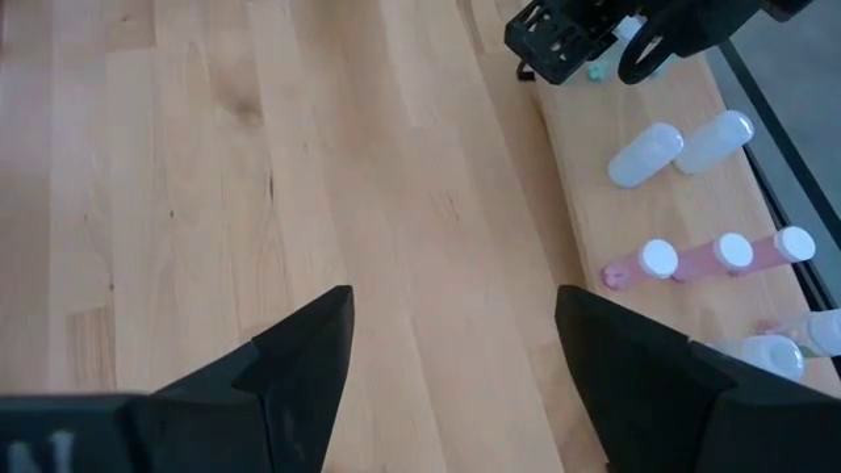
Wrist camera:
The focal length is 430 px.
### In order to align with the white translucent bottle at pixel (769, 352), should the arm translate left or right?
right

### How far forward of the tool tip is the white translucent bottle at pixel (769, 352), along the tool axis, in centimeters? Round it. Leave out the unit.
15

